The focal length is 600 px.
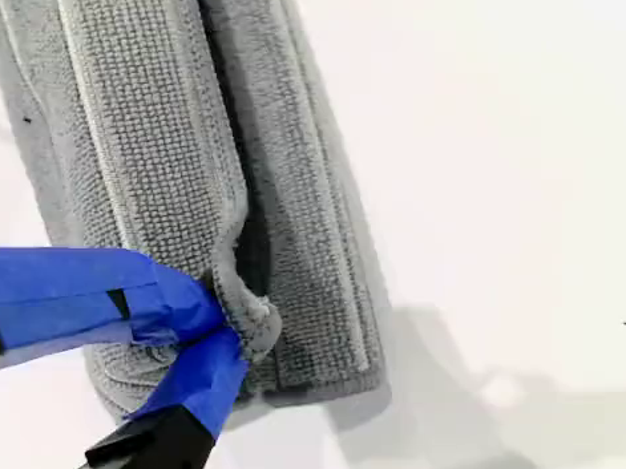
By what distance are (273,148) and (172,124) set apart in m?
0.03

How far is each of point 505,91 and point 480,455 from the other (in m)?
0.10

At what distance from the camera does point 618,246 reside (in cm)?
14.8

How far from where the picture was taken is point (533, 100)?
0.496 feet

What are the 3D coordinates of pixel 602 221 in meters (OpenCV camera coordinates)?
(0.070, -0.003, 0.148)

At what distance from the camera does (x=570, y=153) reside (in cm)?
14.9

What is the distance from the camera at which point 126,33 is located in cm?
15.4

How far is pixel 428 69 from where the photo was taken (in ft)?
0.53

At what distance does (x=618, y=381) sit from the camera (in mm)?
153

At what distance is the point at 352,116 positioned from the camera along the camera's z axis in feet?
0.57

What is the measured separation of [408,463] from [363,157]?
0.09m

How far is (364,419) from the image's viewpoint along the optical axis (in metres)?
0.18

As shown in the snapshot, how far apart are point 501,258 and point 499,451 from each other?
2.15 inches

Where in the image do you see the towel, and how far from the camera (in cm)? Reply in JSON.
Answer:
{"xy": [153, 105], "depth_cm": 15.2}

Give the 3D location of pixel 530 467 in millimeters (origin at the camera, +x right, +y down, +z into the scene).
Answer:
(60, 64, 165)
